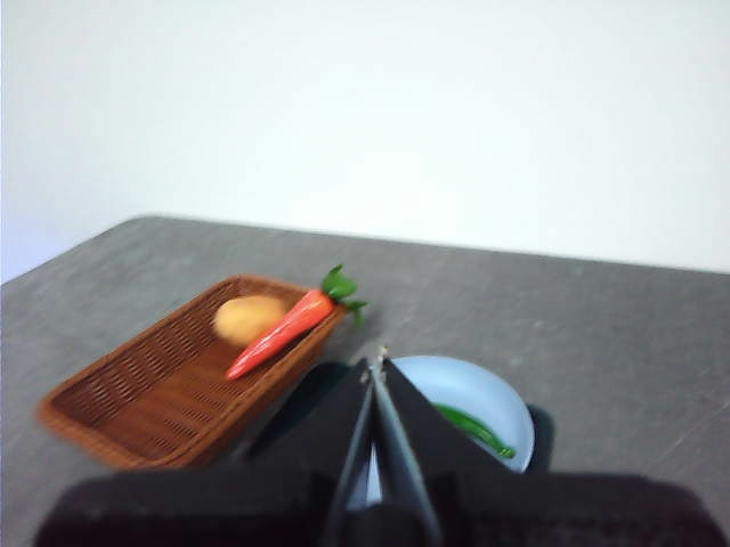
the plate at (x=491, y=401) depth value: 20.1 inches
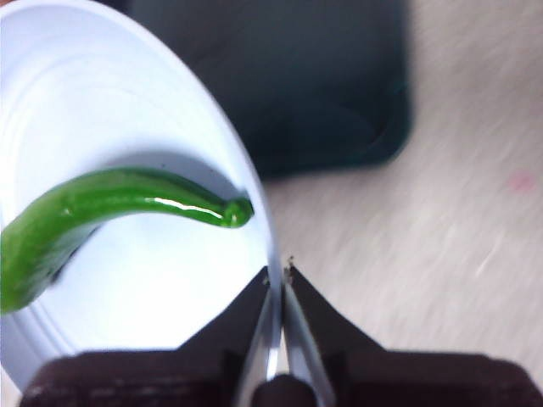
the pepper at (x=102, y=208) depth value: 5.9 inches
